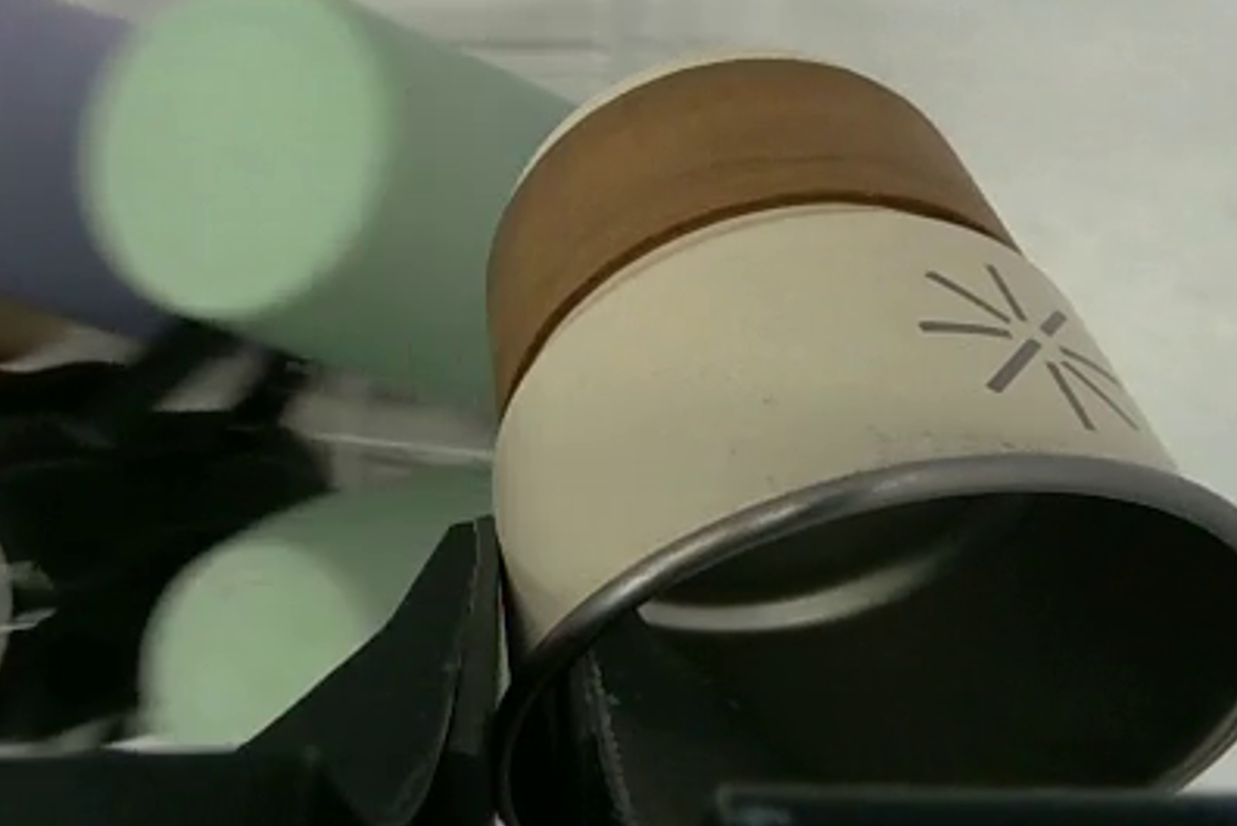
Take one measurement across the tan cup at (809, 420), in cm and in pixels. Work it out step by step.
Actual size: about 6.0 cm
Edges: (503, 420), (1145, 420)
Apparent size = 1145 - 503 = 642 px
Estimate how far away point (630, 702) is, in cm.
8.5
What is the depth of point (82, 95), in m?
0.248
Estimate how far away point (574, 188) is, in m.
0.139
